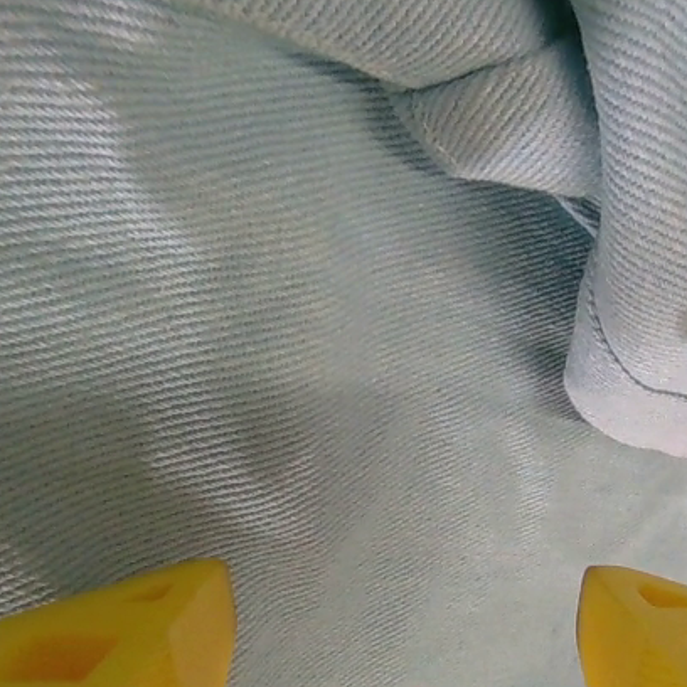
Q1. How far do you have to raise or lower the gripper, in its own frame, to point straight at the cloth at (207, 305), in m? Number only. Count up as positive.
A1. 0.037

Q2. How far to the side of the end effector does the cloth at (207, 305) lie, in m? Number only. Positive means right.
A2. -0.029

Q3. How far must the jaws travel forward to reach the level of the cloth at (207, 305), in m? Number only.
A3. 0.018

